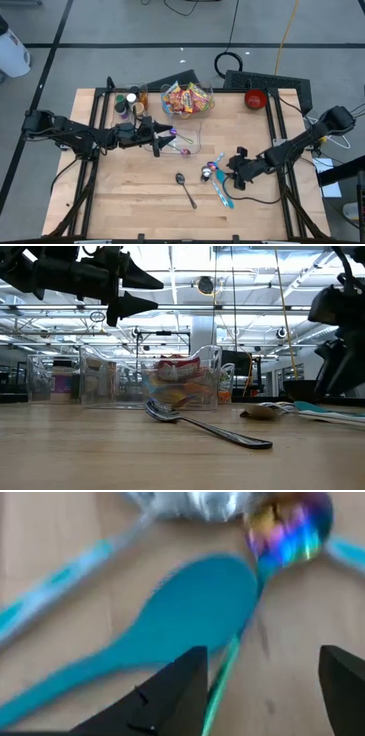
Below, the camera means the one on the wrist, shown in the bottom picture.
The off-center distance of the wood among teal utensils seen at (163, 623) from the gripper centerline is 3.7 cm to the left.
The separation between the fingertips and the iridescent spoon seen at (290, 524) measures 5.6 cm.
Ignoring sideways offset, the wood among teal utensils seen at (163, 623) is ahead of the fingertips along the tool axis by 3.3 cm.
